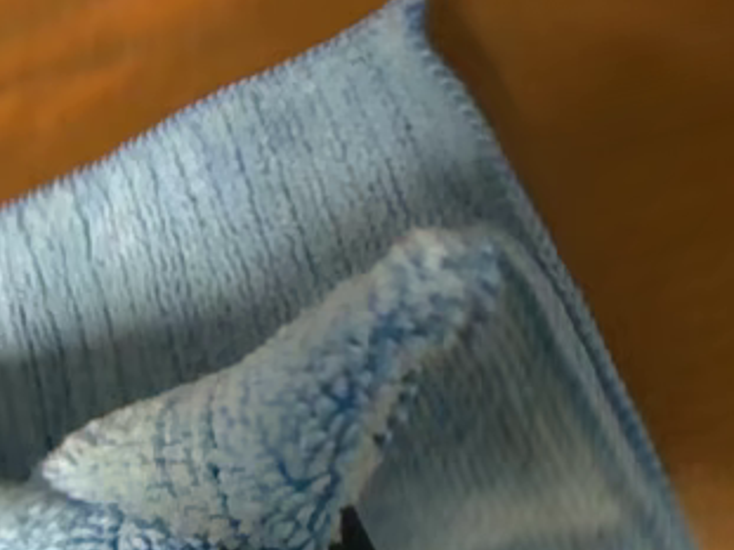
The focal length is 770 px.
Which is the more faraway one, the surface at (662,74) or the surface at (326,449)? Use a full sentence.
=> Between the surface at (326,449) and the surface at (662,74), the one that lies farther from the camera is the surface at (662,74).
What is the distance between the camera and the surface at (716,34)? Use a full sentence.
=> The camera sees the surface at (716,34) at a depth of 151 mm.
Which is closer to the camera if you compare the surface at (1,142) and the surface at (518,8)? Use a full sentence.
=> When the surface at (1,142) and the surface at (518,8) are compared by distance to the camera, the closer is the surface at (518,8).
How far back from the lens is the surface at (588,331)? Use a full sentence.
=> The range from the camera to the surface at (588,331) is 148 mm.
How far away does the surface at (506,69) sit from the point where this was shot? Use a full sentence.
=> The distance from the camera to the surface at (506,69) comes out to 160 mm.
